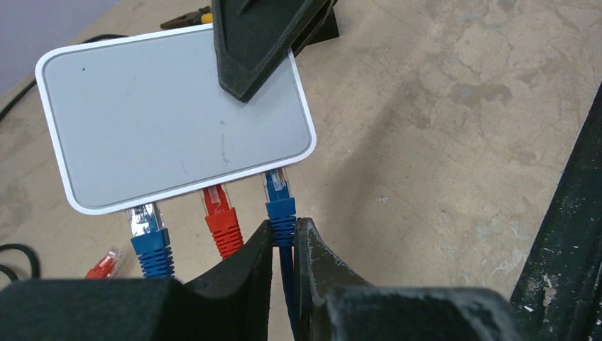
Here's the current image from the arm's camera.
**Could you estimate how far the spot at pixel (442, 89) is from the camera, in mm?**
approximately 273 mm

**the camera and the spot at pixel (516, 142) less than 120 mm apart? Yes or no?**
no

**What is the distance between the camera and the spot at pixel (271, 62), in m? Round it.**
approximately 0.13 m

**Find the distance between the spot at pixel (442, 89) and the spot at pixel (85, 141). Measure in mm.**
approximately 267 mm

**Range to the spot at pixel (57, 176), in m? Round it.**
approximately 0.34 m

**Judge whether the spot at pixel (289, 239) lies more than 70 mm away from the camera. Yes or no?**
yes

